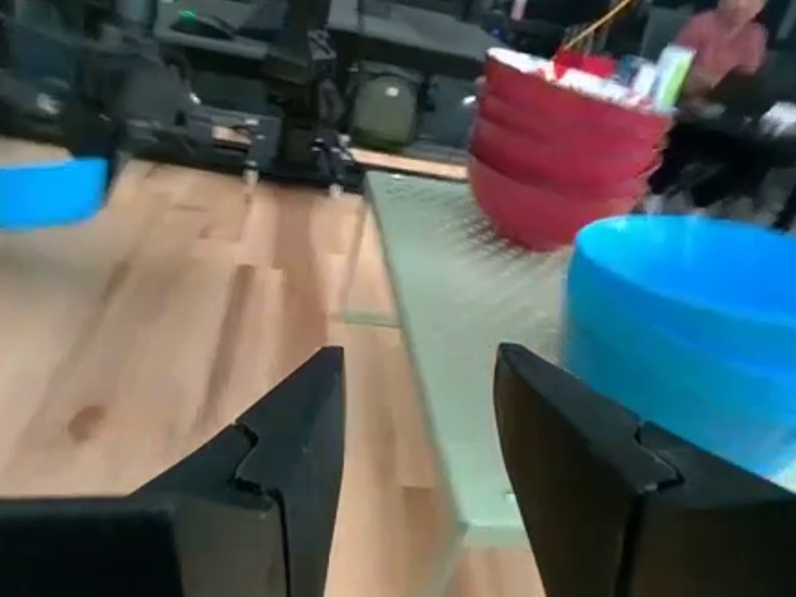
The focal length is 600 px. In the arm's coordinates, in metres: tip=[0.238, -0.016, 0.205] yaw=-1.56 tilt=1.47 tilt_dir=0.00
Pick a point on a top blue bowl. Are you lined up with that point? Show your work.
Top blue bowl: pixel (765, 269)
Spot straight below the gripper: below the image
Offset right in the image ≈ 0.171 m
Offset up in the image ≈ 0.146 m
Image right, in the arm's axes = (cos(yaw), sin(yaw)) = (cos(-1.56), sin(-1.56)) = (0.011, -1.000)
Image up, in the arm's axes = (-sin(yaw), cos(yaw)) = (1.000, 0.011)
Move = offset right · image right + offset up · image up = 0.171 · (0.011, -1.000) + 0.146 · (1.000, 0.011) = (0.148, -0.169) m
Target = tip + move = (0.238, -0.016) + (0.148, -0.169) = (0.386, -0.185) m
Distance to move = √(0.148² + (-0.169)²) = 0.225 m
Lined up (within 0.02 m)? 0.225 ≥ 0.02, so no
